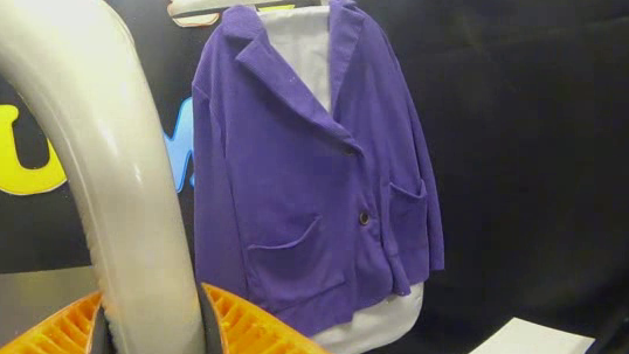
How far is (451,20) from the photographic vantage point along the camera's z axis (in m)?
0.93

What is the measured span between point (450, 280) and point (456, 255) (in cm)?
9.6

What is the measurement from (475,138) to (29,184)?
120.5 centimetres

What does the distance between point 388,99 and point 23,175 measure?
0.91 meters

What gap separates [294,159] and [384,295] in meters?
0.31

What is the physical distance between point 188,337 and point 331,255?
19.72 inches

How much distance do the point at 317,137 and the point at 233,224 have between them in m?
0.19

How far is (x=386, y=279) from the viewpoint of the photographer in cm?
61.3

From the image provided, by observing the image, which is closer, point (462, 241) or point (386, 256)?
point (386, 256)

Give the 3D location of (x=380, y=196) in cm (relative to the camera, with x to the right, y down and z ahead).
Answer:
(10.7, 3.7, 60.7)

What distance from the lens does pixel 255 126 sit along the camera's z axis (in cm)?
52.8

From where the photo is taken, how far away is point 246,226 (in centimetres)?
54.6

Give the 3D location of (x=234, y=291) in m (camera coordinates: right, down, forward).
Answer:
(-0.111, 0.206, 0.570)

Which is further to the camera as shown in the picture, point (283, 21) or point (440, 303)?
point (440, 303)

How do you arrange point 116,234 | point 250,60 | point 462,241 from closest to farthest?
point 116,234, point 250,60, point 462,241

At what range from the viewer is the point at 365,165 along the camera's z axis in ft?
1.94

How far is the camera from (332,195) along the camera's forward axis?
58.9 cm

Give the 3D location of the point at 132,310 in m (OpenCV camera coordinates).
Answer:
(-0.050, 0.048, 0.100)

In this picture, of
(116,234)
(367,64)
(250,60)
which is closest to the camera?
(116,234)

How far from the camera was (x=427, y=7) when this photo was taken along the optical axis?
38.68 inches

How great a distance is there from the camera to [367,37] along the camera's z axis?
1.942ft

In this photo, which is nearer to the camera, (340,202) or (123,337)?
(123,337)

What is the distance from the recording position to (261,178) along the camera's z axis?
0.54 meters
